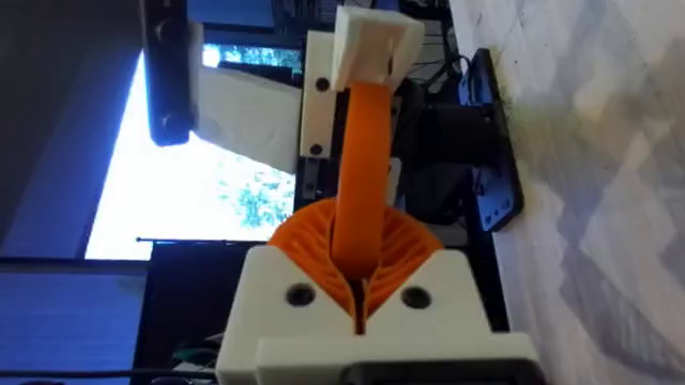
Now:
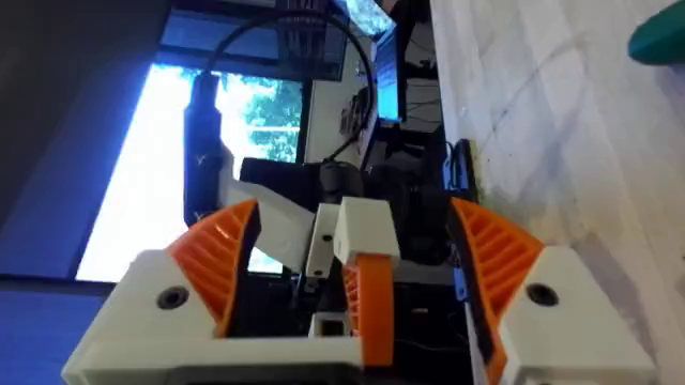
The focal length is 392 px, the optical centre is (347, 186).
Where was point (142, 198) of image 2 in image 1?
[145, 176]
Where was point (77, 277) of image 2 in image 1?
[86, 257]
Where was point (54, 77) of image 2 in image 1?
[44, 57]
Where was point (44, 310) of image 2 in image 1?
[55, 292]
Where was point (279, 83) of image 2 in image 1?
[277, 52]
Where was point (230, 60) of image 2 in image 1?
[224, 30]
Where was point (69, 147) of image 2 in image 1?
[66, 128]
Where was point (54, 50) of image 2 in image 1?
[42, 30]
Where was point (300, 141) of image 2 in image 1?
hidden
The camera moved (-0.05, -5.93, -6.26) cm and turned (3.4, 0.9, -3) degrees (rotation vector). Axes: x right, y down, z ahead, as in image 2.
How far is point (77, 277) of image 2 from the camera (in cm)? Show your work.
In image 1: (86, 257)
Lens distortion: small
Without the rotation = (86, 257) rotated by (-3.4, -0.9, 3) degrees = (70, 268)
Parallax in y = 268 - 277 = -9 px, too small to triangulate
Depth ≈ 222.6 cm
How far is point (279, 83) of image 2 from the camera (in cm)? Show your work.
In image 1: (277, 52)
Lens distortion: small
Without the rotation = (277, 52) rotated by (-3.4, -0.9, 3) degrees = (278, 74)
Parallax in y = 74 - 83 = -9 px, too small to triangulate
Depth ≈ 318.0 cm
